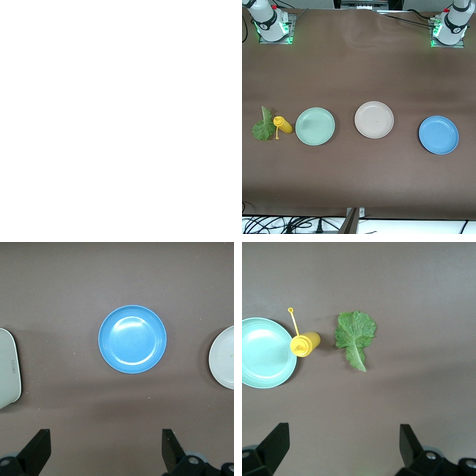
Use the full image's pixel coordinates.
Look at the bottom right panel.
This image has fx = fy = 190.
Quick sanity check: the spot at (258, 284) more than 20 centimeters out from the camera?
Yep.

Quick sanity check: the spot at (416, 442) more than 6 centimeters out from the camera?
Yep.

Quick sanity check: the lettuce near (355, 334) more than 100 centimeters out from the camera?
Nope.

